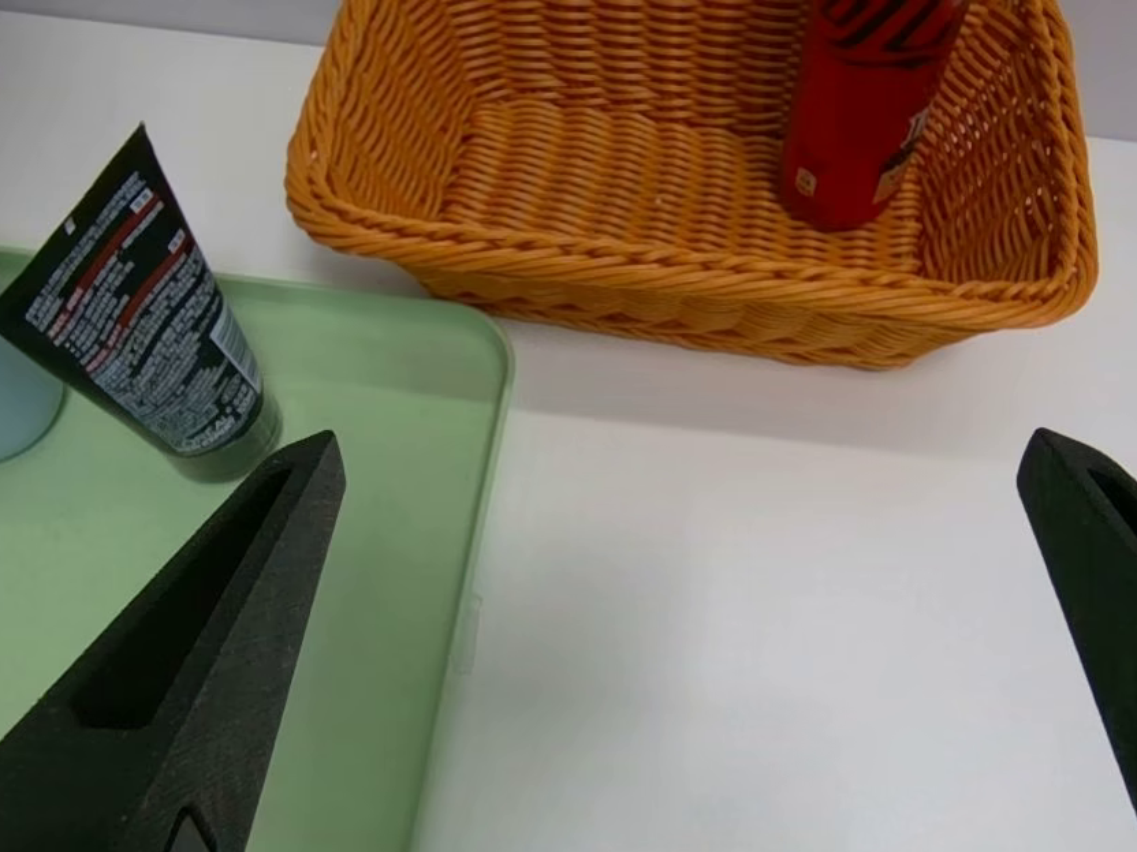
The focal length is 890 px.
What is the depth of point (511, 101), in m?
0.445
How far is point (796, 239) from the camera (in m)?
0.415
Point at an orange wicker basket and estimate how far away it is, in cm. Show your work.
Pixel: (705, 273)
Endpoints: (284, 185), (1091, 185)
Apparent size = 1091 − 284 = 807 px
True size ≈ 29.8 cm
Distance = focal length × true size / apparent size = 890 × 29.8 / 807 = 32.9 cm
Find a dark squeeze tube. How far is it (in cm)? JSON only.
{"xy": [142, 329], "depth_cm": 28.6}
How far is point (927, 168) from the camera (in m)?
0.422
